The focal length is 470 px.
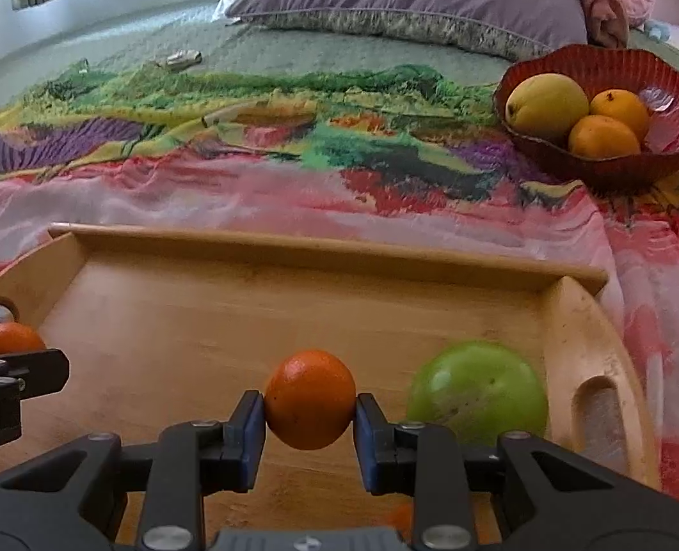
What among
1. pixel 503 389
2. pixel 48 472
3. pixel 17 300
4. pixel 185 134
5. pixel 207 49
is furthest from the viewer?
pixel 207 49

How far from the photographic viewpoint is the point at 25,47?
126.1 cm

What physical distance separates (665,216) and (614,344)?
19.3 cm

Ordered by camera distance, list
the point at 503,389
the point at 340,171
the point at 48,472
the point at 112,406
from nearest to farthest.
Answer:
the point at 48,472, the point at 503,389, the point at 112,406, the point at 340,171

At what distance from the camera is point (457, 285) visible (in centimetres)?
27.3

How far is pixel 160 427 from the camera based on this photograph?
0.210 m

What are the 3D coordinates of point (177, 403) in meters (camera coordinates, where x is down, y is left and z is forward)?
(0.063, 0.079, 0.220)

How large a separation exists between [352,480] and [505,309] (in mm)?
132

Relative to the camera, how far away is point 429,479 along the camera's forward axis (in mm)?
75

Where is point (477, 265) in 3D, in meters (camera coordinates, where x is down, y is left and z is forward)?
(-0.006, -0.079, 0.266)

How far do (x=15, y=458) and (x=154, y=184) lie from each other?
0.252 m

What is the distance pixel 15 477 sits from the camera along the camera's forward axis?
6.2 cm

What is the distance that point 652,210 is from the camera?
327 mm

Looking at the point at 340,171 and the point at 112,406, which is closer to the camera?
the point at 112,406

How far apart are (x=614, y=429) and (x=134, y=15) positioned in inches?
65.32

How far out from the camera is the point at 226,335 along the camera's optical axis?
0.829 feet

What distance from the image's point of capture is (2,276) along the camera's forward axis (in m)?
0.254

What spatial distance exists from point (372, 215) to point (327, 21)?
1.993 feet

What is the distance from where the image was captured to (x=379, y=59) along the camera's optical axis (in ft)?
2.143

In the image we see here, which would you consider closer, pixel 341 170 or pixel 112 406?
pixel 112 406

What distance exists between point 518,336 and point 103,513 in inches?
8.86

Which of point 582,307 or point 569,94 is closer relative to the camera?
point 582,307

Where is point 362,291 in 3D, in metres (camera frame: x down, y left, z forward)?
(0.009, -0.013, 0.273)
